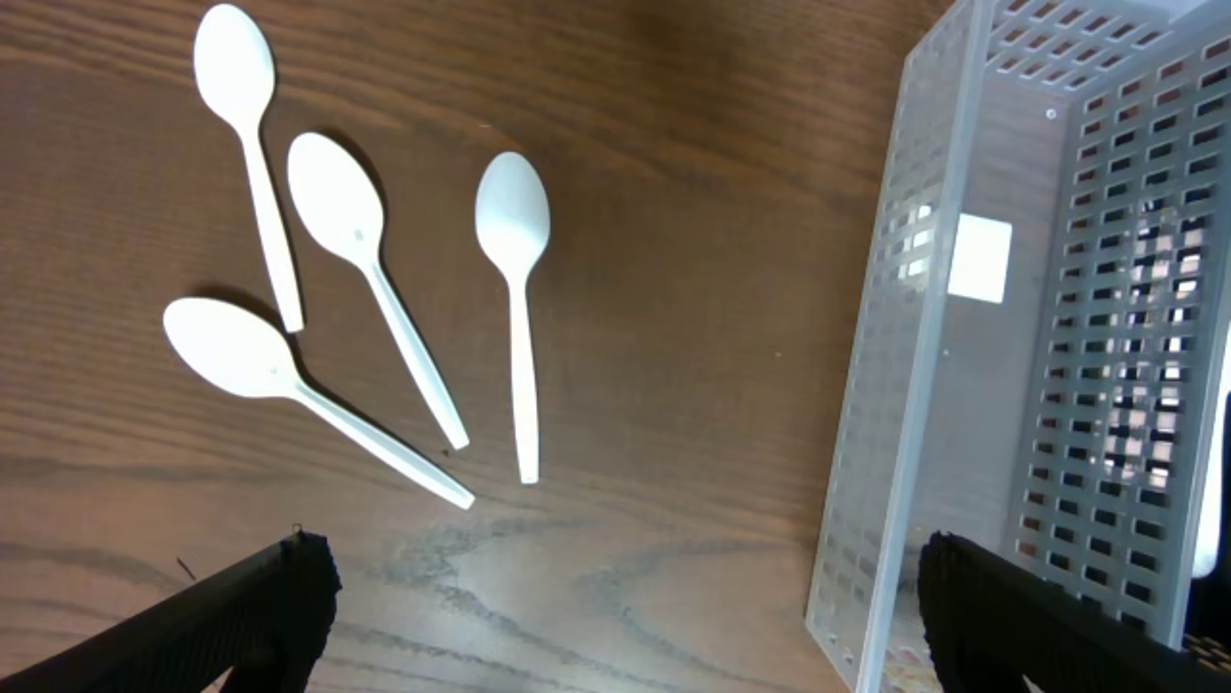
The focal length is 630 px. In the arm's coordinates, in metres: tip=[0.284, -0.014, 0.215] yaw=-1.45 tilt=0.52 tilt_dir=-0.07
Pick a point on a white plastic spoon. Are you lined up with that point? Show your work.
White plastic spoon: at (335, 195)
Spot straight below the gripper: (569, 437)
Offset right in the image ≈ -0.118 m
Offset up in the image ≈ 0.119 m
Image right, in the arm's axes = (cos(yaw), sin(yaw)) = (cos(-1.45), sin(-1.45)) = (0.121, -0.993)
Image up, in the arm's axes = (-sin(yaw), cos(yaw)) = (0.993, 0.121)
Move = offset right × image right + offset up × image up = -0.118 × (0.121, -0.993) + 0.119 × (0.993, 0.121) = (0.104, 0.132) m
Goal = tip + move = (0.284, -0.014) + (0.104, 0.132) = (0.388, 0.118) m
Distance to move = √(0.104² + 0.132²) = 0.168 m
Lined up (within 0.02 m)? 0.168 ≥ 0.02, so no
